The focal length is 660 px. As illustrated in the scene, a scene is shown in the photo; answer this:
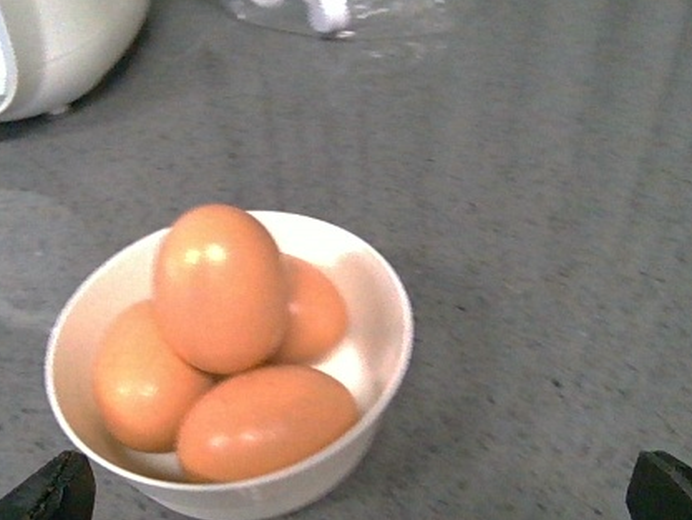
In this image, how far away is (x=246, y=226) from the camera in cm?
19.0

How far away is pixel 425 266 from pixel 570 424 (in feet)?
0.313

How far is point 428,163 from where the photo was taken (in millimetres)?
358

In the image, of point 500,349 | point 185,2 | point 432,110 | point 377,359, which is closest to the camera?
point 377,359

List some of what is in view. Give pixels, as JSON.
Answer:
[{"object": "round white bowl", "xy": [380, 397]}]

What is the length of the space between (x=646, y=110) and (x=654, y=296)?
15.2cm

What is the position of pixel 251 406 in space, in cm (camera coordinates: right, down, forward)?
(-2.8, 4.3, 19.0)

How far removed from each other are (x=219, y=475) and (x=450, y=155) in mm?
235

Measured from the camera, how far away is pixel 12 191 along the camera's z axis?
0.360m

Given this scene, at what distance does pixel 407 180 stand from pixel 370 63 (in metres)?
0.134

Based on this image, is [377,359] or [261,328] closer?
[261,328]

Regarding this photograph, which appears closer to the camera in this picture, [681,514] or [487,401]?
[681,514]

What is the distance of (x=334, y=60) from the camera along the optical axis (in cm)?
45.6

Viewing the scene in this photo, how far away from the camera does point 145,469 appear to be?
0.677 feet

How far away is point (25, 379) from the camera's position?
0.257 meters

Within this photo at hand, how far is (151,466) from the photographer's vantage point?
0.208m

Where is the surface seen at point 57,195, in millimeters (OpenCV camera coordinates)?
(-158, -36, 354)

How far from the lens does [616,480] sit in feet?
0.709
